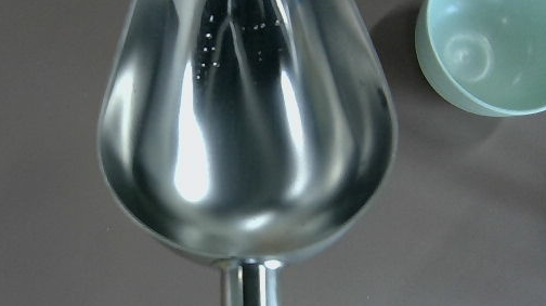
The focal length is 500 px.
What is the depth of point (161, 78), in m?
0.15
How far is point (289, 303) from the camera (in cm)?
38.3
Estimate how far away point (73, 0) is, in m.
0.40
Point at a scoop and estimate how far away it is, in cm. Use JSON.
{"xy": [247, 121], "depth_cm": 14.2}
